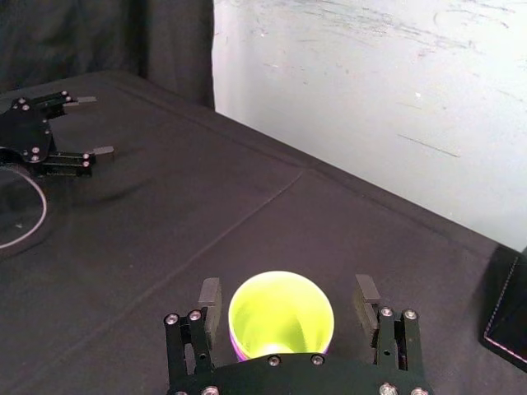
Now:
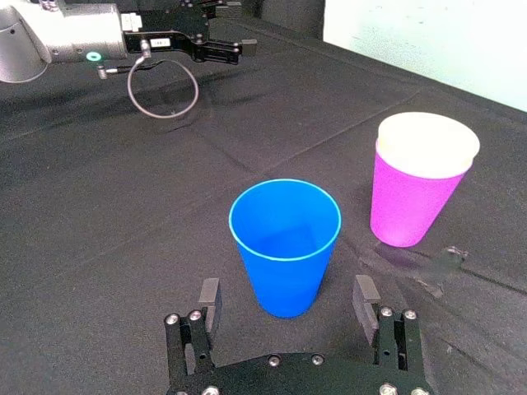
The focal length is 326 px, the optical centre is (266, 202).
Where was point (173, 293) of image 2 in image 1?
out of view
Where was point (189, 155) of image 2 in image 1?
[36, 293]
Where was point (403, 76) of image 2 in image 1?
[287, 155]
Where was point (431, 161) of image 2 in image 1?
hidden
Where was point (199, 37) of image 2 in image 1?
[35, 152]
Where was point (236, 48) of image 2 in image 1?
[87, 162]
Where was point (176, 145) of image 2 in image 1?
[20, 276]
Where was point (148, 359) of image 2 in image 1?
out of view
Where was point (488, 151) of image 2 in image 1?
[365, 248]
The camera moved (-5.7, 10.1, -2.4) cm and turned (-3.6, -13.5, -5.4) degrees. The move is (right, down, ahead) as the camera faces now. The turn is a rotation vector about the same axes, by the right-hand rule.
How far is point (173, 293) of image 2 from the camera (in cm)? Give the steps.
In image 1: out of view, so can't triangulate
Estimated depth ≈ 24.3 cm
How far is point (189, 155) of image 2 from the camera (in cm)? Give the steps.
In image 1: (36, 293)
Lens distortion: small
Corrected for the turn = (36, 293) rotated by (3.6, 13.5, 5.4) degrees = (133, 246)
Disparity in y = 246 - 155 = 91 px
Pixels from centre = 246 - 202 = 44 px
Depth = (focal length · move down - pixels from centre · move ahead) / disparity = (326 · 10.1 - 44 · (-2.4)) / 91 = (3292.6 - (-105.6)) / 91 = 3398.2 / 91 = 37.3 cm
